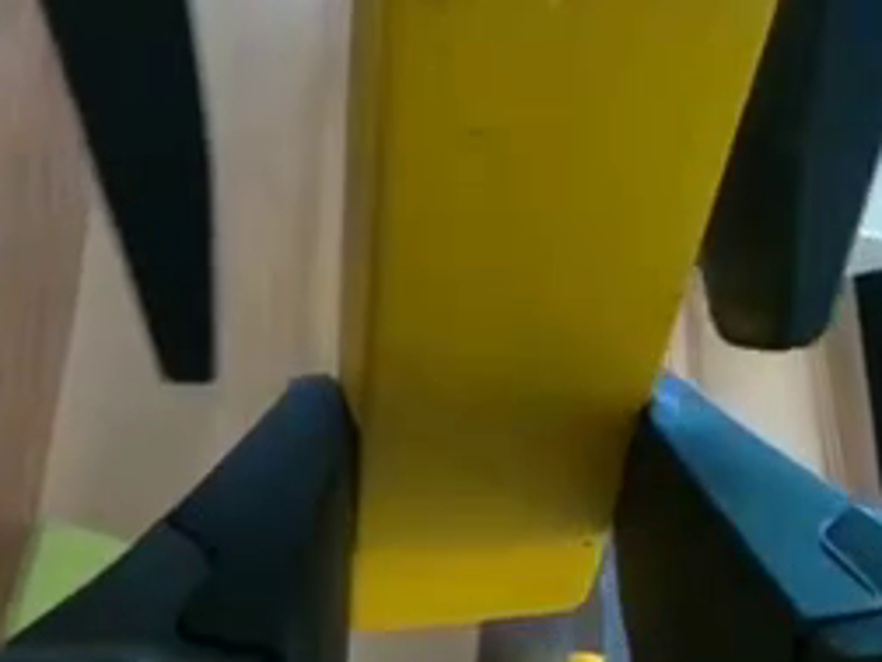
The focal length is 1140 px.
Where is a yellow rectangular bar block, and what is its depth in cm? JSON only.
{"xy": [547, 194], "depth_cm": 8.1}
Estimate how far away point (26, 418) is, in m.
0.305
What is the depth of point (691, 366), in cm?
42.7
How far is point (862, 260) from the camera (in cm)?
44.2
